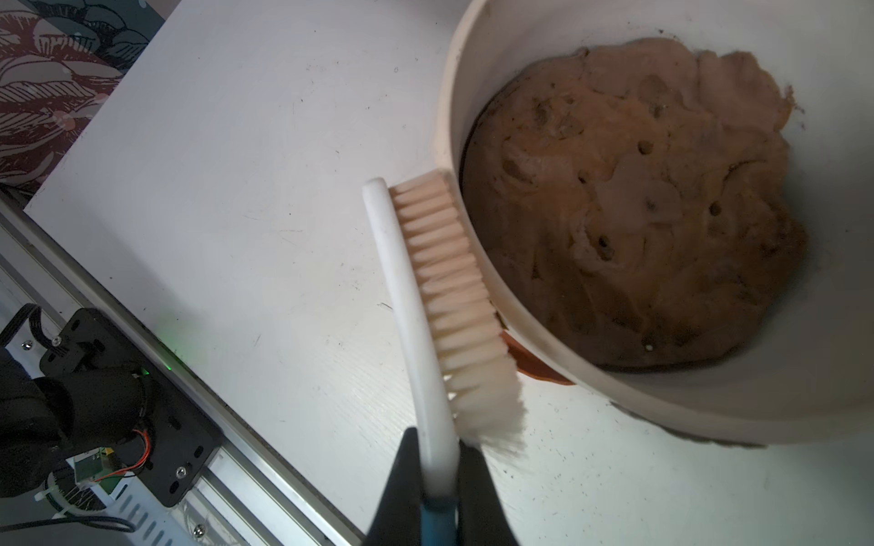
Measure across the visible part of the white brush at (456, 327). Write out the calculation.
Physical span ≈ 3.0 cm
Edges: (401, 339), (497, 319)
Span in pixels = √((497 - 401)² + (339 - 319)²) = 98 px
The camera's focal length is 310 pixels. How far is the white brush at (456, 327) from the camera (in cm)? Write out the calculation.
Distance from the camera = focal length × physical span / span in pixels = 310 × 3.0 / 98 = 9.5 cm
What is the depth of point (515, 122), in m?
0.18
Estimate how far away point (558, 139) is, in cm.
17.4
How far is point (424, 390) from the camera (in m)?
0.08
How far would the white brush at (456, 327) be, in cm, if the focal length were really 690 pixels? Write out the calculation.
Distance from the camera = focal length × physical span / span in pixels = 690 × 3.0 / 98 = 21.1 cm
